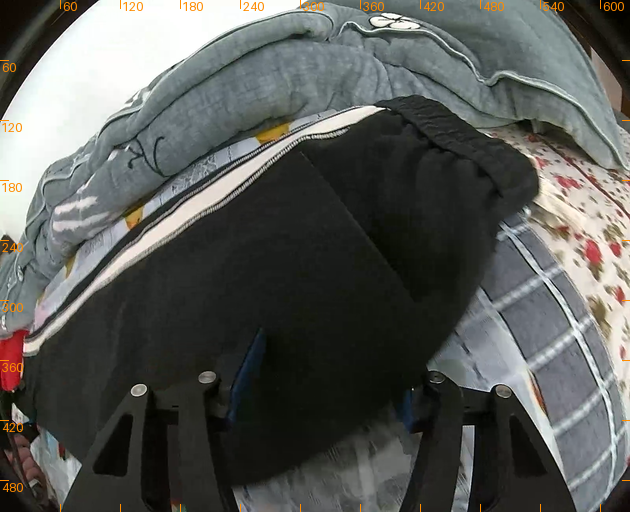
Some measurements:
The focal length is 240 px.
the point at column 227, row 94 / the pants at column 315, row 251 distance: 0.225 m
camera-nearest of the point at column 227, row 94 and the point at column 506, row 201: the point at column 506, row 201
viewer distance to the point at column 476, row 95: 0.181 m
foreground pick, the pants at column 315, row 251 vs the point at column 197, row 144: the pants at column 315, row 251
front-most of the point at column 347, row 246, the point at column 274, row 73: the point at column 347, row 246
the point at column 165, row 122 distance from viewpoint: 0.212 m
